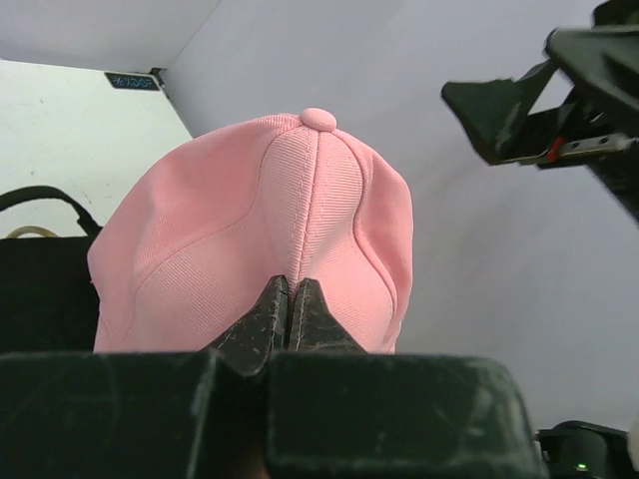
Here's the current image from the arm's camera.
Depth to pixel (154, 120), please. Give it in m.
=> Approx. 0.719 metres
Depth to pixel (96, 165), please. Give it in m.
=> Approx. 0.579 metres
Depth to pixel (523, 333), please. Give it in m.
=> Approx. 0.670 metres
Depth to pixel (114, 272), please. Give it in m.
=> Approx. 0.172 metres
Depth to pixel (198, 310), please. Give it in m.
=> Approx. 0.146 metres
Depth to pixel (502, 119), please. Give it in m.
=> Approx. 0.313 metres
